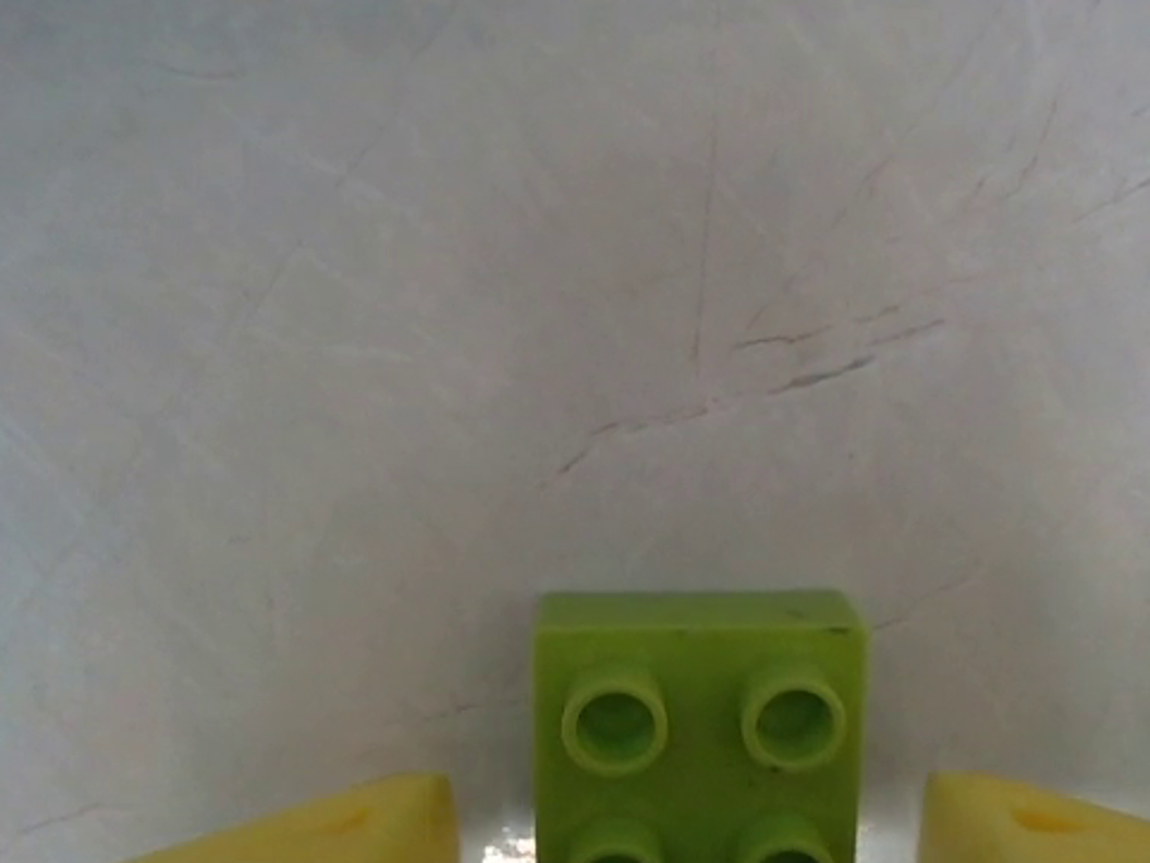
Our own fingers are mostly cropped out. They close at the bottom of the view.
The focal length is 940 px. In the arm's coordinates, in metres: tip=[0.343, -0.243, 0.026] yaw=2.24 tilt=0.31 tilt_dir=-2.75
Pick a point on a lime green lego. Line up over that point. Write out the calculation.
Lime green lego: pixel (694, 811)
Going straight down, the gripper lands at: (687, 822)
Gap right in the picture ≈ 0.000 m
Gap up in the picture ≈ 0.002 m
Picture right, in the arm's axes = (cos(yaw), sin(yaw)) = (cos(2.24), sin(2.24)) = (-0.620, 0.784)
Picture up, in the arm's axes = (-sin(yaw), cos(yaw)) = (-0.784, -0.620)
Move = gap right · picture right + gap up · picture up = 0.000 · (-0.620, 0.784) + 0.002 · (-0.784, -0.620) = (-0.002, -0.001) m
Goal = tip + move = (0.343, -0.243) + (-0.002, -0.001) = (0.341, -0.244) m
Length of the move = √((-0.002)² + (-0.001)²) = 0.002 m
Already lined up (within 0.02 m)? 0.002 < 0.02, so yes
